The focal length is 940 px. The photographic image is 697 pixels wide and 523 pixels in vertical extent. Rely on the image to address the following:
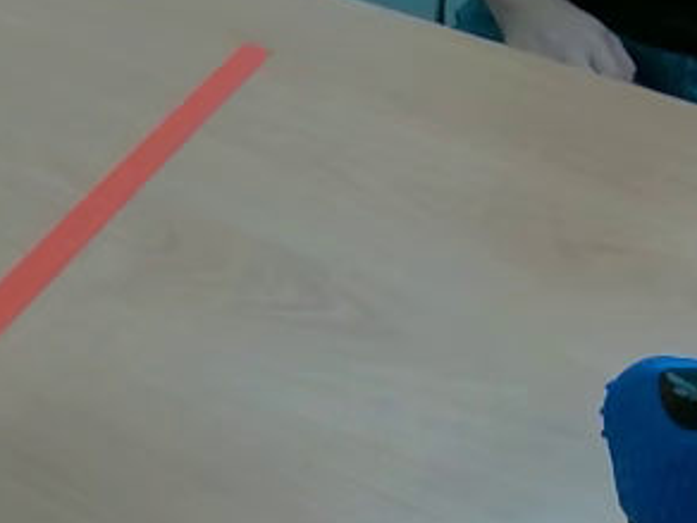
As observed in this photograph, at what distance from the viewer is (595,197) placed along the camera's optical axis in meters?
0.53

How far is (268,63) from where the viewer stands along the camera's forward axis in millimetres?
588

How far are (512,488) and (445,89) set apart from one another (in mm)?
287

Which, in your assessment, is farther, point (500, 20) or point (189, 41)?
point (500, 20)

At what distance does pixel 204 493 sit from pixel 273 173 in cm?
20.5

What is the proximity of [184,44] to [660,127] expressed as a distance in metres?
0.29

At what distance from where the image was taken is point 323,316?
1.426 ft

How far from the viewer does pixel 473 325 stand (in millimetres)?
441

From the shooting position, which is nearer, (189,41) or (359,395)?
(359,395)

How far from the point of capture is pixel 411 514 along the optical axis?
1.184 feet

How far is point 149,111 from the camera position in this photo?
53.8 cm

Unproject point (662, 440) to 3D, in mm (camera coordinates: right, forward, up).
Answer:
(34, 101, -20)

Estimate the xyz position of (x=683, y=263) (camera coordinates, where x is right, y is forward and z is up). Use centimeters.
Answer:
(17.3, 49.3, -0.2)

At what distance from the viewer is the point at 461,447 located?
0.39 metres

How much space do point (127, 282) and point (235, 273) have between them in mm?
51

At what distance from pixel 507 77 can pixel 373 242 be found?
7.36 inches

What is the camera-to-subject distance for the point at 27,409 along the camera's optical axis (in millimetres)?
375

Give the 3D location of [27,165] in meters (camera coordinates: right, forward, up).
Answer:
(-0.168, 0.489, 0.049)

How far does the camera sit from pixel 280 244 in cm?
46.7

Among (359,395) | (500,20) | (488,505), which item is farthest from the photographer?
(500,20)

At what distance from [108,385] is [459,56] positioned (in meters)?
0.34

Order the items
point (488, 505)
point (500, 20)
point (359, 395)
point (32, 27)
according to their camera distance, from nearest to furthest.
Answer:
point (488, 505) → point (359, 395) → point (32, 27) → point (500, 20)
